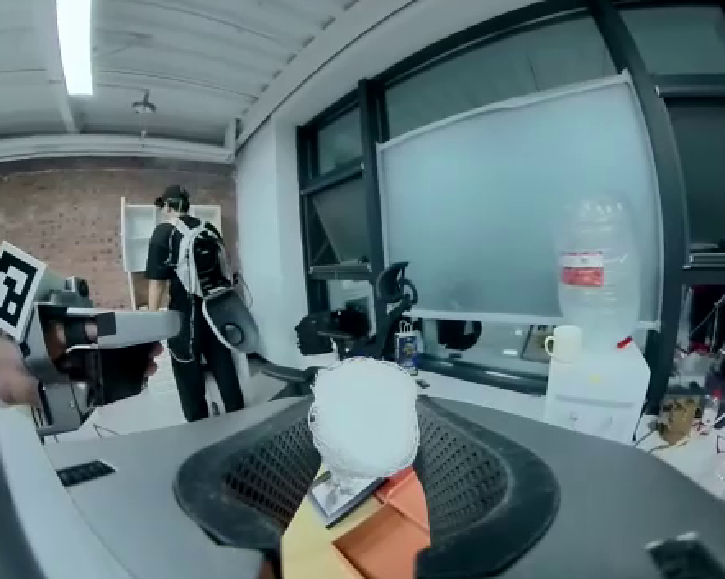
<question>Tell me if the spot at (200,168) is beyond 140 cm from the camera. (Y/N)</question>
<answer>Y</answer>
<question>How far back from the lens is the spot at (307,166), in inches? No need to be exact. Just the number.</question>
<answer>90</answer>
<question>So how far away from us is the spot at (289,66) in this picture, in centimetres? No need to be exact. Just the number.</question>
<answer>158</answer>
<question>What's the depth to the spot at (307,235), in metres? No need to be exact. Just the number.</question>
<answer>2.33</answer>
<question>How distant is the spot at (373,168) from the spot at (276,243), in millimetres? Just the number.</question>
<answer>1133</answer>
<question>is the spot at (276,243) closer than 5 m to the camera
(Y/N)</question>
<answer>Y</answer>
